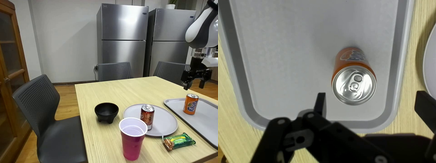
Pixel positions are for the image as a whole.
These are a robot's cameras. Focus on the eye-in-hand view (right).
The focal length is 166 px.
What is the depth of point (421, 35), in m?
0.281
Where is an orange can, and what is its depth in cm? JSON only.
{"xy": [354, 75], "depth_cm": 19.7}
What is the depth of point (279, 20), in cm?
27.3
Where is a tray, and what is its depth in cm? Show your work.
Pixel: (283, 68)
Opposite edges: (227, 66), (403, 66)
Apparent size = 403 - 227 = 176 px
Physical size ≈ 30.5 cm
Distance from the camera = focal length * physical size / apparent size = 166 * 30.5 / 176 = 28.8 cm
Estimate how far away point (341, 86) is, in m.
0.202
